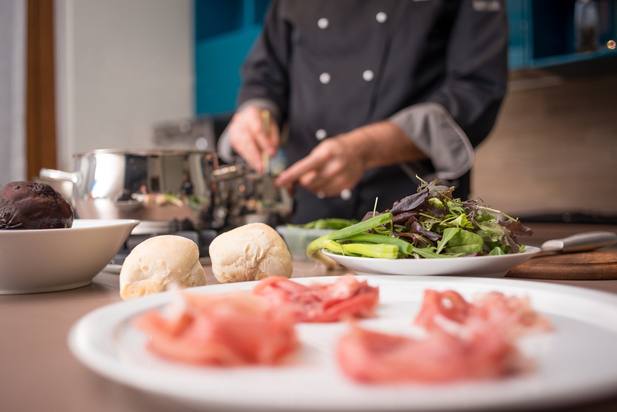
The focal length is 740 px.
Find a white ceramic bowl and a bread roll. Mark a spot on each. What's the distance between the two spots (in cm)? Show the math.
White ceramic bowl: pixel (436, 265), depth ≈ 78.8 cm
Bread roll: pixel (160, 266), depth ≈ 78.5 cm
Offset across the image ≈ 29.5 cm
Depth offset = 78.8 - 78.5 = 0.3 cm
Total distance = sqrt(offset across the image^2 + depth offset^2) = sqrt(29.5^2 + 0.3^2) = 29.5 cm
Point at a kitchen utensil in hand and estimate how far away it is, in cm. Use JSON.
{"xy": [267, 133], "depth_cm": 165.0}
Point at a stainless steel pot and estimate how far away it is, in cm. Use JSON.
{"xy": [147, 189], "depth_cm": 102.0}
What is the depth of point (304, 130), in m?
1.86
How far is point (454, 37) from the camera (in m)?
1.64
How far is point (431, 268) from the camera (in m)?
0.80
